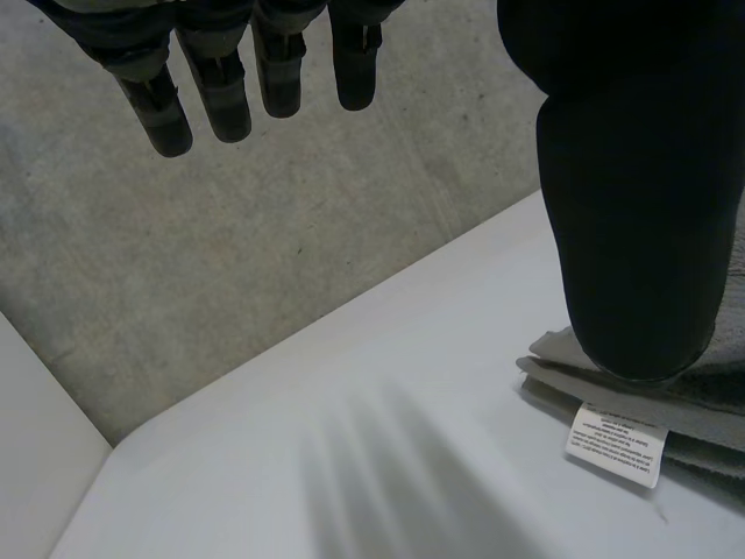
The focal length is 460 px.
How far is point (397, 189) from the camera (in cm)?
66.5
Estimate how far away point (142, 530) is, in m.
0.374
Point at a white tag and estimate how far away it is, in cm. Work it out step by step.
Location: (622, 445)
Opposite edges: (609, 470), (626, 418)
Apparent span = √((626 - 609)² + (470 - 418)²) = 55 px
Actual span ≈ 2.5 cm
Depth = focal length · actual span / apparent span = 460 · 2.5 / 55 = 20.9 cm
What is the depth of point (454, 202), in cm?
69.0
